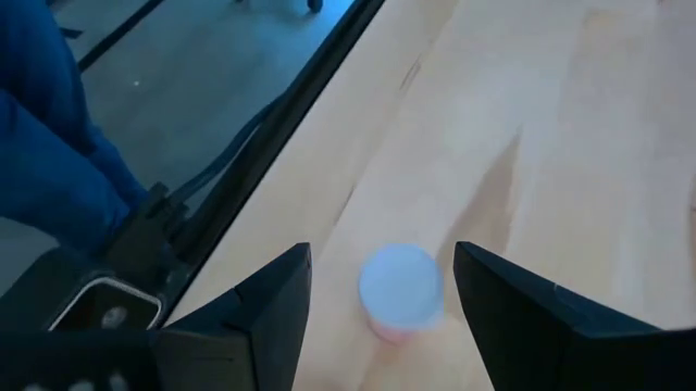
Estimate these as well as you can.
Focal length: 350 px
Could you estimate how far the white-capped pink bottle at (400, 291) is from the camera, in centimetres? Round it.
11
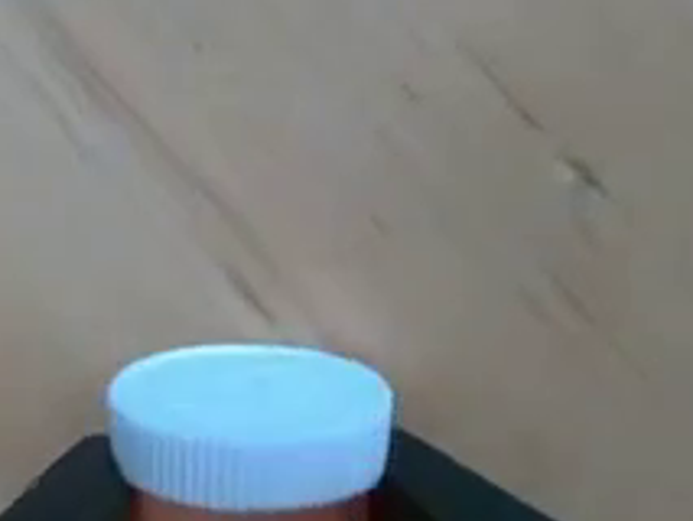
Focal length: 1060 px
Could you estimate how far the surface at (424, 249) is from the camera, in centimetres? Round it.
9
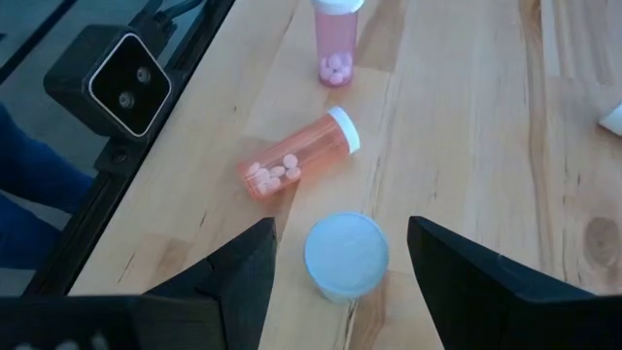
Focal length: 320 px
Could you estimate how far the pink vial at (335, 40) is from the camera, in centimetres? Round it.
17
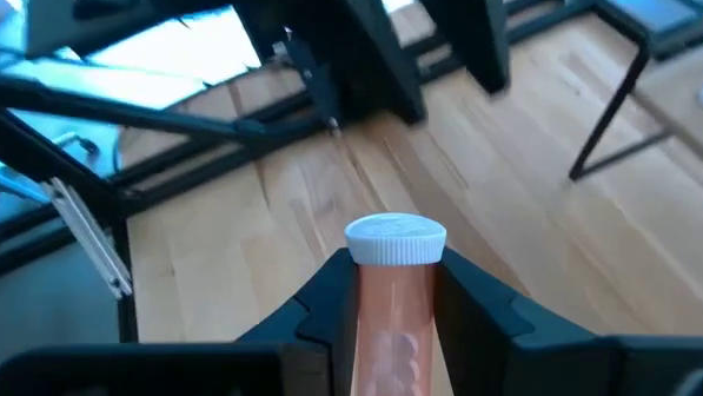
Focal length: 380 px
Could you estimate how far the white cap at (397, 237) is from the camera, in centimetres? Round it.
9
